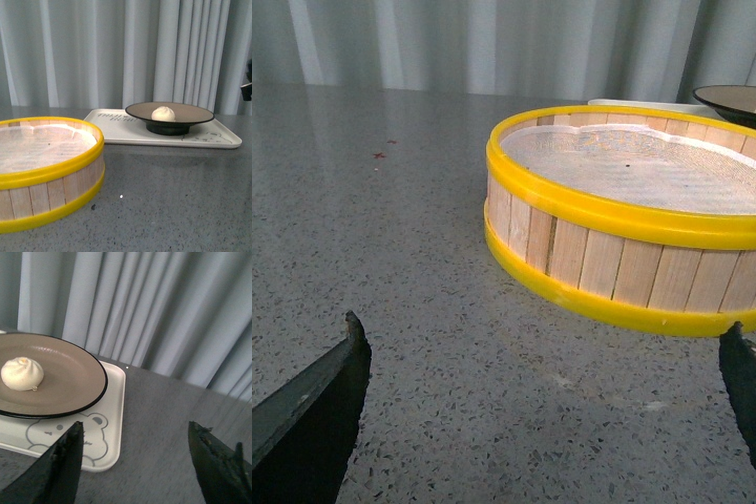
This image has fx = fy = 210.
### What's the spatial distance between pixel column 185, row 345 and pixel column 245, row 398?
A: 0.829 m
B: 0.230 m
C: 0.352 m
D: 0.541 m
B

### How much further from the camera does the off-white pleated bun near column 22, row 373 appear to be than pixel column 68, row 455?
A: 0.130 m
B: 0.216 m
B

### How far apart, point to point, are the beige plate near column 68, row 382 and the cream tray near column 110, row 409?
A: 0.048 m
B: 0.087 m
B

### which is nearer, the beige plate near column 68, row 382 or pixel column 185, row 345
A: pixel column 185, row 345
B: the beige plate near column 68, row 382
B

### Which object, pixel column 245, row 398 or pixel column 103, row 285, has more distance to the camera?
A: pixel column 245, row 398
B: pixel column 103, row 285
A

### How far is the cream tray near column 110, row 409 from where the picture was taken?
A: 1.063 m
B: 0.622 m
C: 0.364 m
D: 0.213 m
C

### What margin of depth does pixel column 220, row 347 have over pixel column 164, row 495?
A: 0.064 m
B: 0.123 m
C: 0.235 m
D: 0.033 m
C

